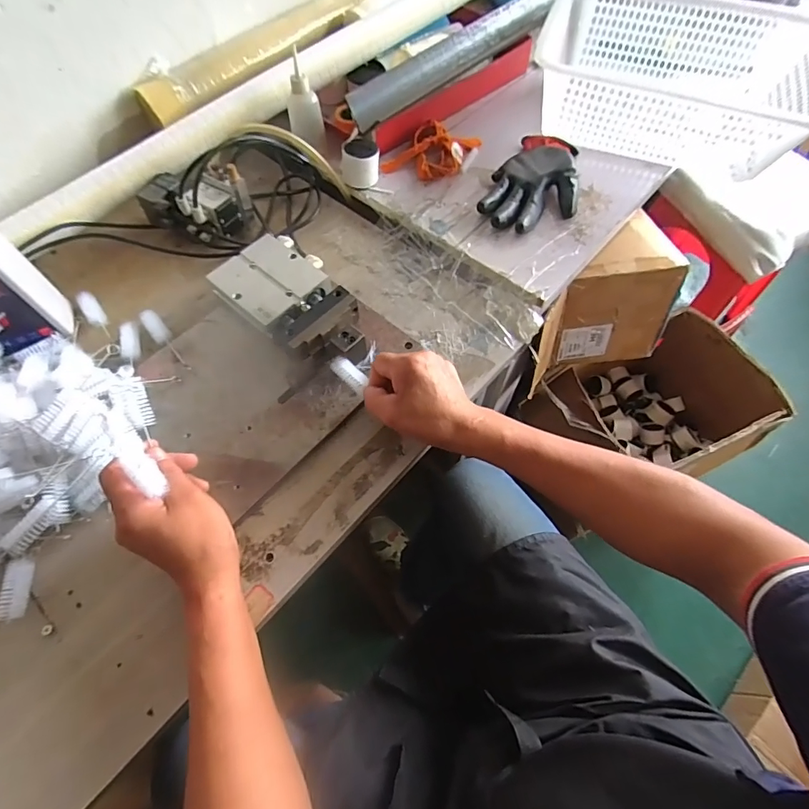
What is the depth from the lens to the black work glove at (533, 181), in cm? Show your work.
Opposite edges: (476, 205), (577, 205)
Real size parallel to the image plane ~ 13.9 cm
Apparent size = 577 - 476 = 101 px
Focal length ~ 440 px
Distance = focal length * real size / apparent size = 440 * 13.9 / 101 = 60.6 cm
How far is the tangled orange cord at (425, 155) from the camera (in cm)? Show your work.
Opposite edges: (380, 170), (481, 142)
Real size parallel to the image plane ~ 15.3 cm
Apparent size = sqrt((481 - 380)**2 + (170 - 142)**2) = 105 px
Distance = focal length * real size / apparent size = 440 * 15.3 / 105 = 64.1 cm
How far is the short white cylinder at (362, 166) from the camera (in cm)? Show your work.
Opposite edges: (359, 136), (359, 190)
Real size parallel to the image plane ~ 7.5 cm
Apparent size = 190 - 136 = 54 px
Distance = focal length * real size / apparent size = 440 * 7.5 / 54 = 61.1 cm
